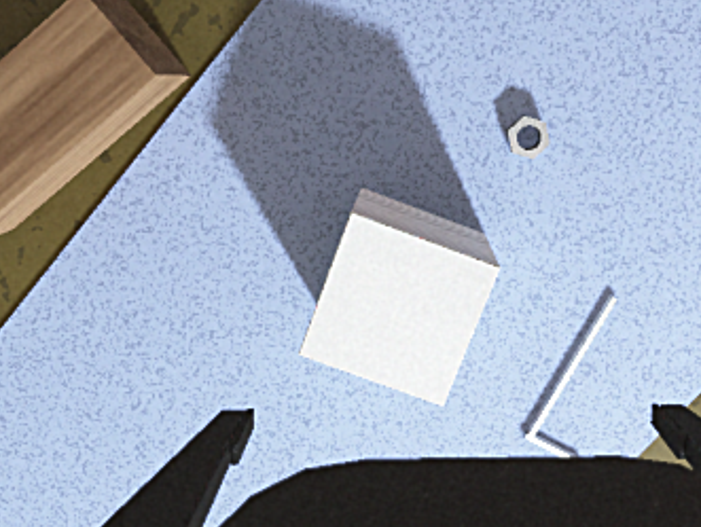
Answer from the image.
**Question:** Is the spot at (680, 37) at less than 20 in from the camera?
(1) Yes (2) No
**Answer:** 1

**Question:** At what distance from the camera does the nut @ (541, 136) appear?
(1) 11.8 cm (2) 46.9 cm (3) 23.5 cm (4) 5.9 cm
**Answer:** 3

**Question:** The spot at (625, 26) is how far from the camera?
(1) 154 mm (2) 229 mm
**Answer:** 2

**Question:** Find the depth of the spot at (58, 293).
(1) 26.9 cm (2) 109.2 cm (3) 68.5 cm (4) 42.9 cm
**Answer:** 1

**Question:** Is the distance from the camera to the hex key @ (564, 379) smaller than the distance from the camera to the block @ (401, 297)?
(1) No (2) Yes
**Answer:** 1

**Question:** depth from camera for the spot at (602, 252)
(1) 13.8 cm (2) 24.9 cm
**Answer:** 2

